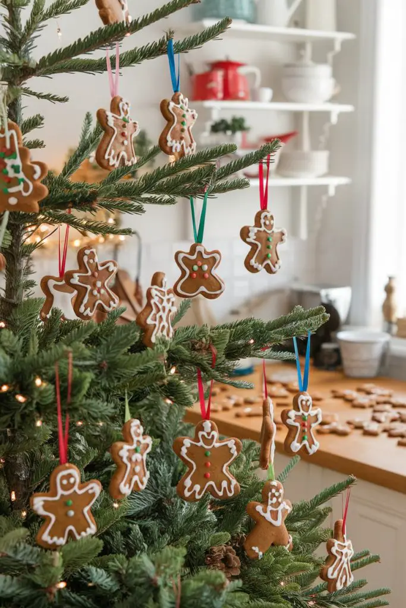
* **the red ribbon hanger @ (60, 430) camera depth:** 1.1 metres
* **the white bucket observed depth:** 2.8 metres
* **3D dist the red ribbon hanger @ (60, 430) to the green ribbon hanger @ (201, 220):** 0.3 metres
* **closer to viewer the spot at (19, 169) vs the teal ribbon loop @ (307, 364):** the spot at (19, 169)
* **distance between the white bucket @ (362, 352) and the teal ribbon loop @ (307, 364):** 1.5 metres
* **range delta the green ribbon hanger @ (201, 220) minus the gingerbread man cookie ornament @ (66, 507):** 0.2 metres
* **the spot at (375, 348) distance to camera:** 2.8 metres
